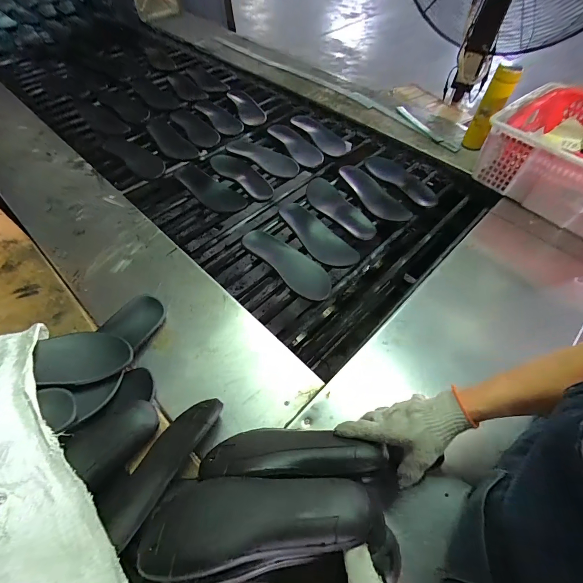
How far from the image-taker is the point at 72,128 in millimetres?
1139

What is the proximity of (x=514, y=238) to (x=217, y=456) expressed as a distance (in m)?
0.831

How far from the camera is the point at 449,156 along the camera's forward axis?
94.9 cm

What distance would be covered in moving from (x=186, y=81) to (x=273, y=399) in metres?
1.282

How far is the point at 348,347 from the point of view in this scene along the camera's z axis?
54.14 inches

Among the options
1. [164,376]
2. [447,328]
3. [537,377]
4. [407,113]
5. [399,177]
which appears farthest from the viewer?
[407,113]

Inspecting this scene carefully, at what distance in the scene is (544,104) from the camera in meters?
0.832

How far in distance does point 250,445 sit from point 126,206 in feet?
2.341

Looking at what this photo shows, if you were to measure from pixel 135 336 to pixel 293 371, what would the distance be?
1.036ft

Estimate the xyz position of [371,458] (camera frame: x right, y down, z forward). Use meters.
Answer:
(0.110, 0.232, 0.433)

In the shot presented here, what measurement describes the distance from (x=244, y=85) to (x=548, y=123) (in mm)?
1079

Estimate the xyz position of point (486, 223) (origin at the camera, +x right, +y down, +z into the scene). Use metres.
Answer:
(0.500, -0.175, 0.801)

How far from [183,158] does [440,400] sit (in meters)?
0.992

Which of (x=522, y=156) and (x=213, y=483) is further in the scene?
(x=522, y=156)

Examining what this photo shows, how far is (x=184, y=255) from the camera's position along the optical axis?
2.442 ft

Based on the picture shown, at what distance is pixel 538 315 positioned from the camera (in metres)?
0.706

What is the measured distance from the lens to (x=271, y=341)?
626 mm

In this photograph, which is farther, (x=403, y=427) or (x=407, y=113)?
(x=407, y=113)

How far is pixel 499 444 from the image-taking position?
20.31 inches

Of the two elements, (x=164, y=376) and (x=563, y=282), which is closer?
(x=164, y=376)

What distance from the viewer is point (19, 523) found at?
0.354 m

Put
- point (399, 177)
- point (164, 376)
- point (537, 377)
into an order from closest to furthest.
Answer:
point (537, 377), point (164, 376), point (399, 177)

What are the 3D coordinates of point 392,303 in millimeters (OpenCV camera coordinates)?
(448, 54, 1383)
